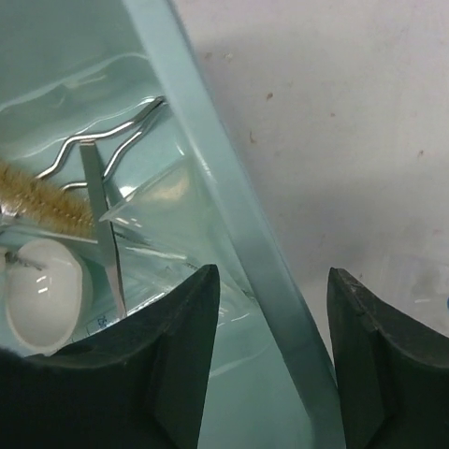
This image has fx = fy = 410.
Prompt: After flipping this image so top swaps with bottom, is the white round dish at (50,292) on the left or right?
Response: left

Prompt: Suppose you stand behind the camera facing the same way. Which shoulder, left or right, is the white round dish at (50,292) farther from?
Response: right

